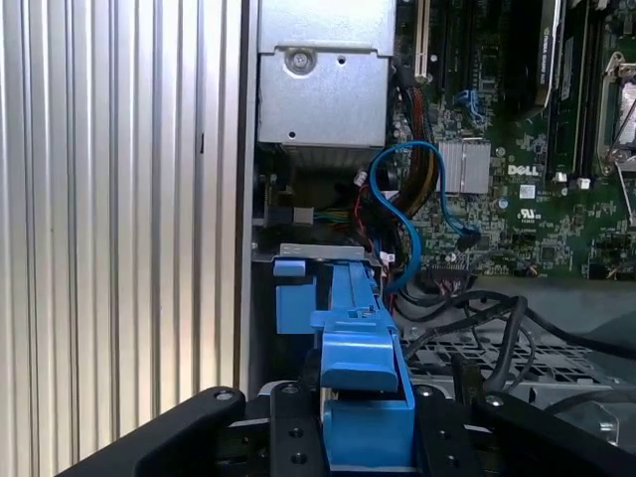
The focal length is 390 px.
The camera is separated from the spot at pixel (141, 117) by 36 centimeters.
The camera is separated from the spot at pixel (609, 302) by 35 centimeters.
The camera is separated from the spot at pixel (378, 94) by 19 centimeters.
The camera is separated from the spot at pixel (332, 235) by 28 centimeters.
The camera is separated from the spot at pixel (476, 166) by 33 centimeters.
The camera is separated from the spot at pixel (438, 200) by 33 centimeters.
